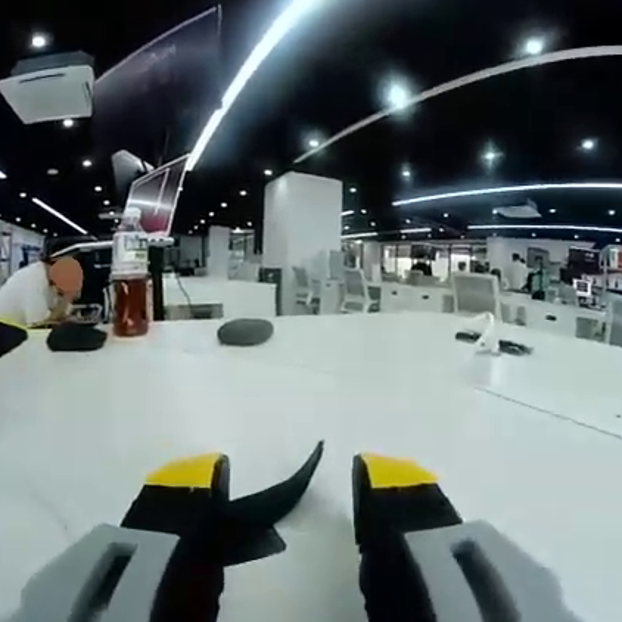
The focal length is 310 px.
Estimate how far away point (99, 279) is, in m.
2.25
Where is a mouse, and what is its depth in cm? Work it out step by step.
Pixel: (243, 330)
Edges: (217, 332), (271, 332)
Apparent span = 271 − 217 = 54 px
Physical span ≈ 8.3 cm
Distance = focal length × physical span / apparent span = 310 × 8.3 / 54 = 47.6 cm
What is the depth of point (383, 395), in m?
0.27
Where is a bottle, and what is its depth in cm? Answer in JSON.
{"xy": [130, 242], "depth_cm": 43.8}
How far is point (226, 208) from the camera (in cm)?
539.3
